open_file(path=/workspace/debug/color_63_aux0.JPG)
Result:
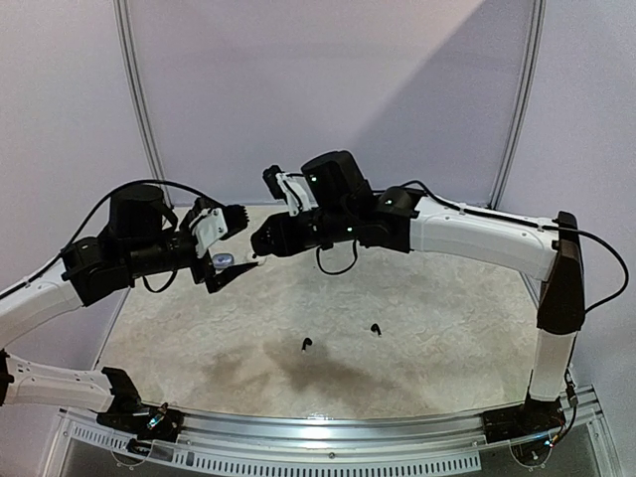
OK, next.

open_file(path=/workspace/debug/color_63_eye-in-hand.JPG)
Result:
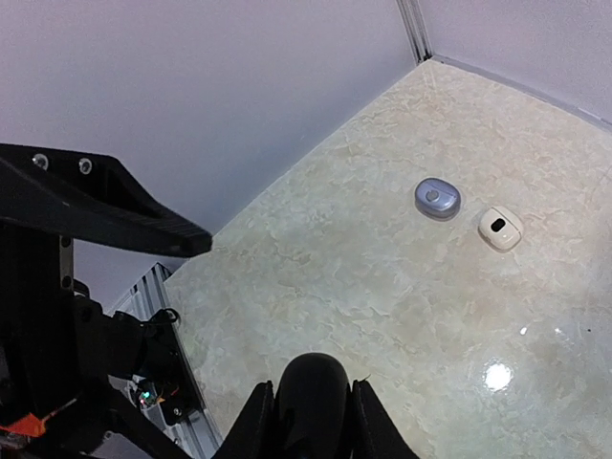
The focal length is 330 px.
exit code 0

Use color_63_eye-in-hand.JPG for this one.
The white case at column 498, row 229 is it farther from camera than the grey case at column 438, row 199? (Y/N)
N
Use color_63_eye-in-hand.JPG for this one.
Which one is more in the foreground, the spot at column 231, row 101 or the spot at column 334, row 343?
the spot at column 334, row 343
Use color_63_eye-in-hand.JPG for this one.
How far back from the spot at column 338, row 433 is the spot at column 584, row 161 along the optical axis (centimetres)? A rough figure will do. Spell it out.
twenty-seven centimetres
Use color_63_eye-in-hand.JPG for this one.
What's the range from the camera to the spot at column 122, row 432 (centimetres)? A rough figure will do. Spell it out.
twelve centimetres
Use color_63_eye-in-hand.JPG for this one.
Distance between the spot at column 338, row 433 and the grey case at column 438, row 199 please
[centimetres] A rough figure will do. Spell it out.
thirty-six centimetres
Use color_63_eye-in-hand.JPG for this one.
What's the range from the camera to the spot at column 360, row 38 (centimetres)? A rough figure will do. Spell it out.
fifty-six centimetres
